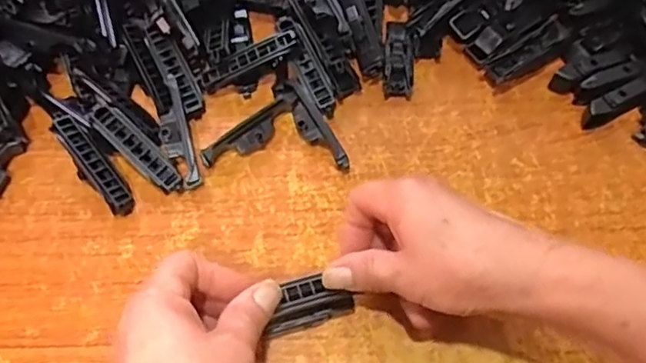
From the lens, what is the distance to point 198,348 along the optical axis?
0.283 m

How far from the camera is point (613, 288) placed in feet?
0.889

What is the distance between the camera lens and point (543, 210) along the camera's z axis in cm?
41.4

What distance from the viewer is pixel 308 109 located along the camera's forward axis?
43.0cm

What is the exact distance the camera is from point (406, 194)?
1.066ft

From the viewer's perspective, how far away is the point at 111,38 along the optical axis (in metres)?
0.439

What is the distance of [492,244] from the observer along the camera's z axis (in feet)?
0.960

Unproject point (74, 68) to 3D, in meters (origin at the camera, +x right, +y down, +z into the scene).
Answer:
(-0.174, -0.079, 0.425)

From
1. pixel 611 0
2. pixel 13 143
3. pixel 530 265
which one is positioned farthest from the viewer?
pixel 611 0

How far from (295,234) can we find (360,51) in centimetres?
15.1

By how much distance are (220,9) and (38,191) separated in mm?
182

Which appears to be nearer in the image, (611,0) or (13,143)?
(13,143)

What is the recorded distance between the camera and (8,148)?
1.341 feet

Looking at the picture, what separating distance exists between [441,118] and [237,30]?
0.547 ft

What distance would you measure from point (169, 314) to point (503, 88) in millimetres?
299

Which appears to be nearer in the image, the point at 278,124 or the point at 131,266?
the point at 131,266

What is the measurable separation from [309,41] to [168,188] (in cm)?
14.8

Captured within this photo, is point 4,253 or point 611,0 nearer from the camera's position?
point 4,253

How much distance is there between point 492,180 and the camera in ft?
1.391

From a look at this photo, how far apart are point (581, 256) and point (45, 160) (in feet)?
1.128

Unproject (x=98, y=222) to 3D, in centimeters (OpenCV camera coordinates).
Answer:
(-14.8, 2.7, 40.0)

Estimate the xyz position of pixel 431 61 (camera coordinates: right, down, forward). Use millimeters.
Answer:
(83, -93, 469)

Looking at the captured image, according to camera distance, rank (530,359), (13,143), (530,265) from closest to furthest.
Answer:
(530,265)
(530,359)
(13,143)
